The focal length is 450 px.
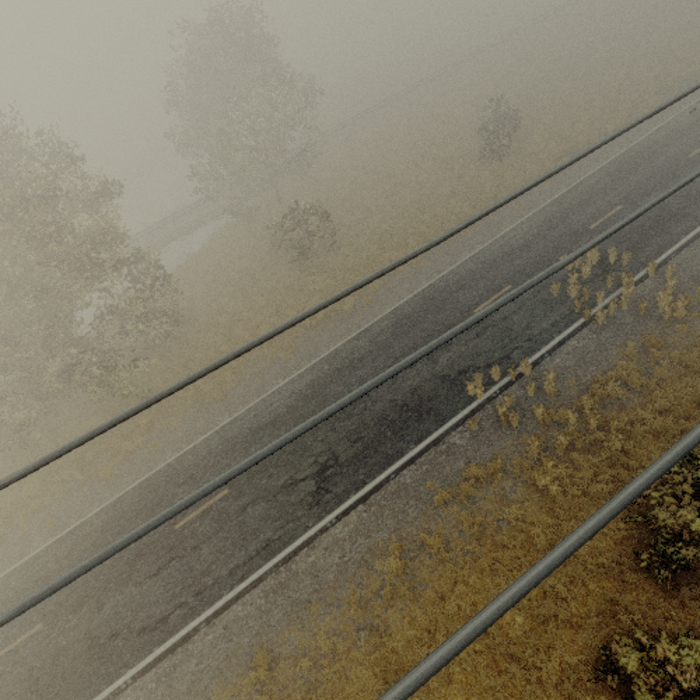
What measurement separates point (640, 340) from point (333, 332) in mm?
12740

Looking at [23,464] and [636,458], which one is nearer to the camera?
[636,458]

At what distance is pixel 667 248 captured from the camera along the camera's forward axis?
19.1 meters

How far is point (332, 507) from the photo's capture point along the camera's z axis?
15.0 metres

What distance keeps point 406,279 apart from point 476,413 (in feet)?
32.5

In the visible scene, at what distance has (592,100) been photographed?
1275 inches

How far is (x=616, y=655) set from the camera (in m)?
9.27

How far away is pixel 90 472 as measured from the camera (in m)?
20.2

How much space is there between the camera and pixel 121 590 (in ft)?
49.3

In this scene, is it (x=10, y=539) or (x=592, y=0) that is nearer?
(x=10, y=539)

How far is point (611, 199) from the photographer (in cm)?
2281

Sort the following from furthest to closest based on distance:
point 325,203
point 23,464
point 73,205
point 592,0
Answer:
point 592,0 > point 325,203 > point 23,464 > point 73,205

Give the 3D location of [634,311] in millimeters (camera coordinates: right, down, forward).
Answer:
(10798, -1466, 17395)

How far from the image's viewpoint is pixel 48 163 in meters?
19.0

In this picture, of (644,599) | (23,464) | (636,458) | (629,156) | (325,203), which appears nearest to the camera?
(644,599)

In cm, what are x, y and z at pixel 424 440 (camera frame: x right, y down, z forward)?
(261, 317, 1584)

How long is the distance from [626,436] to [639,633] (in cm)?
616

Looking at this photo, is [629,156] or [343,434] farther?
[629,156]

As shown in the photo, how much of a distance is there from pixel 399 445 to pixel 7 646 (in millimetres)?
14918
